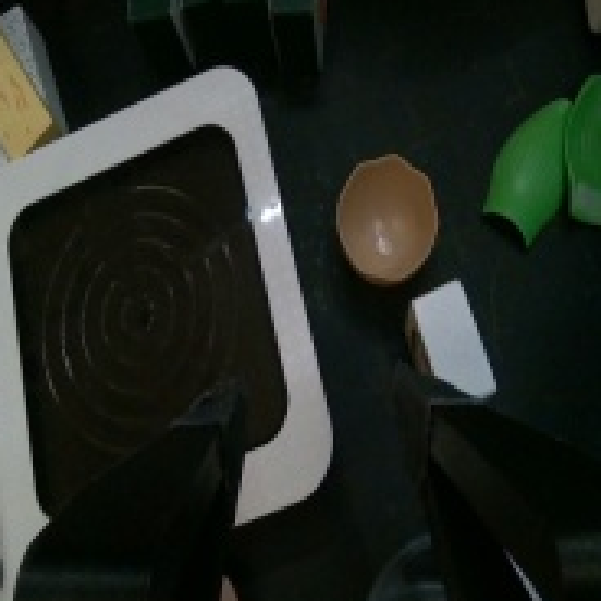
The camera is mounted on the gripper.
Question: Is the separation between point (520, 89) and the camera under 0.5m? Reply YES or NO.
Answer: YES

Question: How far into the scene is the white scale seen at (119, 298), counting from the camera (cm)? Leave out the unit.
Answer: 23.0

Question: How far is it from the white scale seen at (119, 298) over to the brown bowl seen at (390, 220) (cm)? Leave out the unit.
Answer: 12.6

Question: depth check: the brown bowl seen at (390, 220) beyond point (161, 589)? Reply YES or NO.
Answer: YES

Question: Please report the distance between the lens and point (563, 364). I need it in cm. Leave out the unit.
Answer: 22.9

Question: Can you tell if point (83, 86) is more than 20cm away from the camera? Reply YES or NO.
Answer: YES

